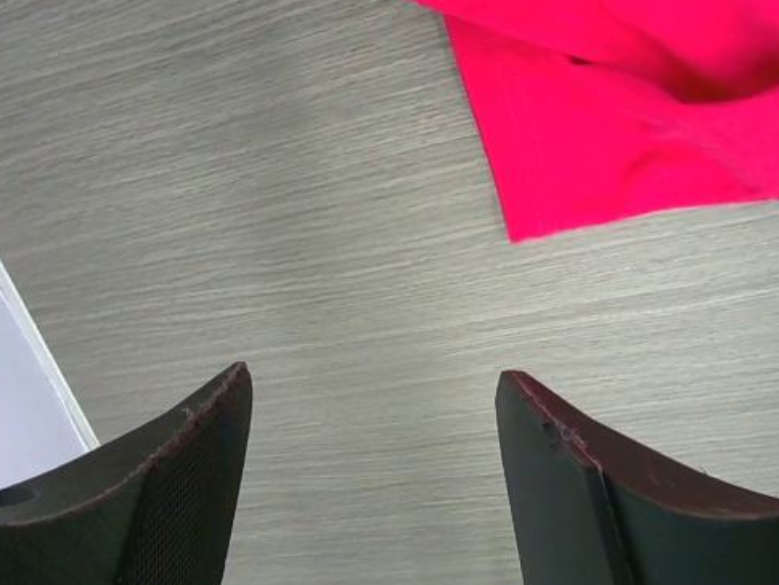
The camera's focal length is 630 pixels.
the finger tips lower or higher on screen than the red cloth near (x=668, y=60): lower
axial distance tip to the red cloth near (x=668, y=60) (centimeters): 13.5
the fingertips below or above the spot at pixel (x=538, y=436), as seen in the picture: above
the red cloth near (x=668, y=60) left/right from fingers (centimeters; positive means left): -10.7
